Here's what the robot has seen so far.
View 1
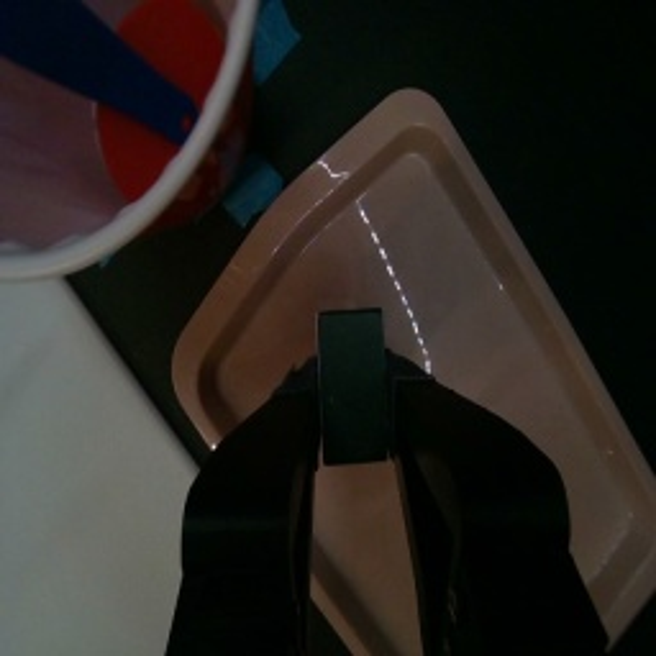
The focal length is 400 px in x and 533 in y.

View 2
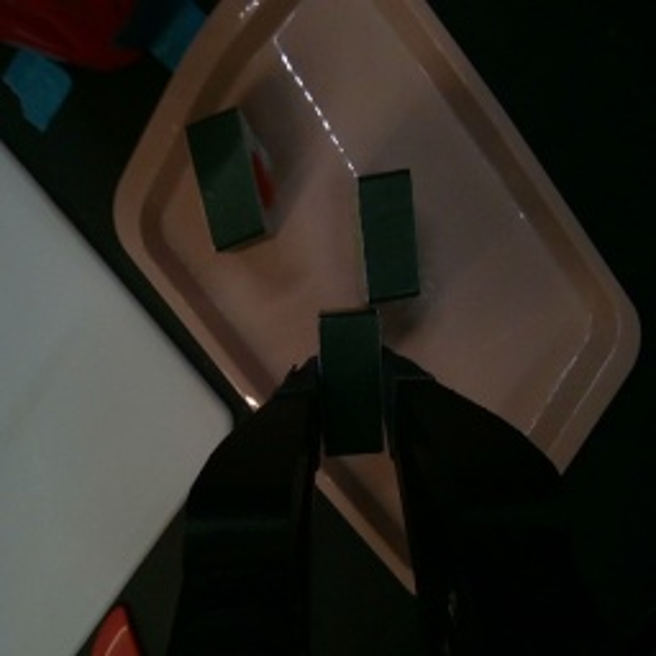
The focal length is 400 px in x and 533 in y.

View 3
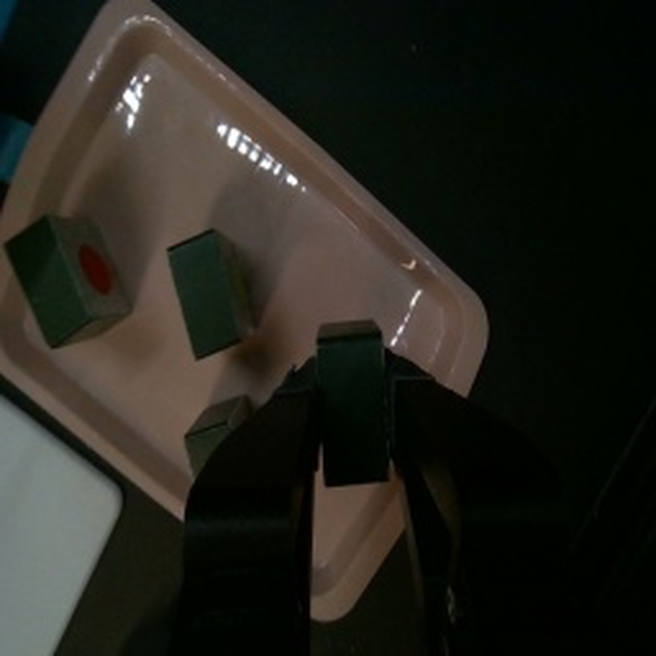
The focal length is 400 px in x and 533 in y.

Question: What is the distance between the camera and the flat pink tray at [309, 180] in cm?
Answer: 19.2 centimeters

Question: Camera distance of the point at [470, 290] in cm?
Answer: 18.9 centimeters

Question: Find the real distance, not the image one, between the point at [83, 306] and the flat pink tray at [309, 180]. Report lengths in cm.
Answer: 10.5 centimeters

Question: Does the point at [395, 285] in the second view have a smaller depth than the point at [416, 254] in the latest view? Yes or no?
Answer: Yes

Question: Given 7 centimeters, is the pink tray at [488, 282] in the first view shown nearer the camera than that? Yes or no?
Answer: No

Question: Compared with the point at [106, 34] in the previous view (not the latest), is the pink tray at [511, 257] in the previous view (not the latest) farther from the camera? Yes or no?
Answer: Yes

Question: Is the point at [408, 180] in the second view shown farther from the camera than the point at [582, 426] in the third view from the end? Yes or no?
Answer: No

